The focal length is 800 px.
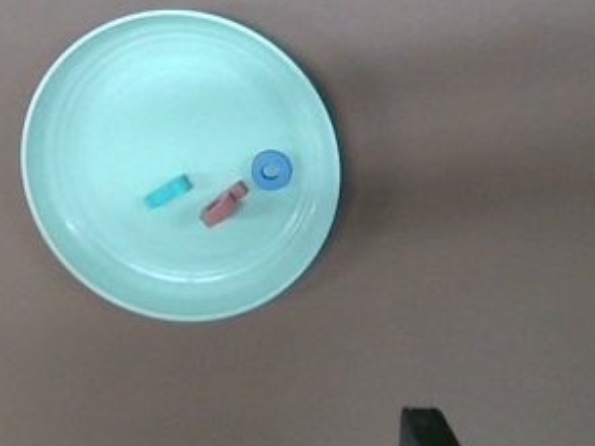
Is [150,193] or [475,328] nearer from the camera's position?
[150,193]

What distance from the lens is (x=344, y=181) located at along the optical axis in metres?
0.504

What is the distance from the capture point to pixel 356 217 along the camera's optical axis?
0.513 metres

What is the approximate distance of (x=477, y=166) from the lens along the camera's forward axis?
1.637 ft

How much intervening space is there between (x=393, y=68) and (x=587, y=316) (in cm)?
20.3

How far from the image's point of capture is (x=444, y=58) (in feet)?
1.561

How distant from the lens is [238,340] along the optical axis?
1.792 ft

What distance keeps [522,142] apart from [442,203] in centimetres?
6.1

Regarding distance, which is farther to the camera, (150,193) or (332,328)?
(332,328)

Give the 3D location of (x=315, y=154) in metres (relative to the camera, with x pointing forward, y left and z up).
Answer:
(0.482, -0.010, 0.042)

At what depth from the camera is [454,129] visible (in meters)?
0.491

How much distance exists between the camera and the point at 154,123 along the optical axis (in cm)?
49.0

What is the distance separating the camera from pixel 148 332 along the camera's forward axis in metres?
0.546

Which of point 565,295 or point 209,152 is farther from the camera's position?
point 565,295

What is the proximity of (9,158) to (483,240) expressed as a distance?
0.310 meters

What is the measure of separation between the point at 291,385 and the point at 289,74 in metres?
0.219

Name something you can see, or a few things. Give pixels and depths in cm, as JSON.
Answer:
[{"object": "green plate", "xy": [95, 238], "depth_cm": 50.9}]

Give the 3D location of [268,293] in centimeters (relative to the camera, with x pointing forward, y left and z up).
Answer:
(50.2, 1.9, -4.3)
